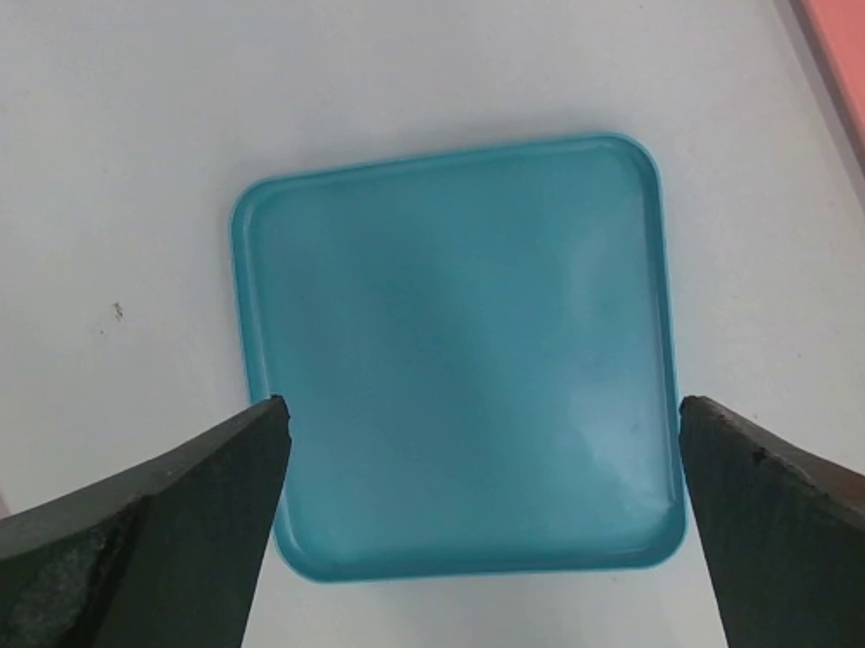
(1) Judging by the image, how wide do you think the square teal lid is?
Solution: Roughly 18.8 cm.
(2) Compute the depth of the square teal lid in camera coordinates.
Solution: Roughly 29.4 cm from the viewpoint.
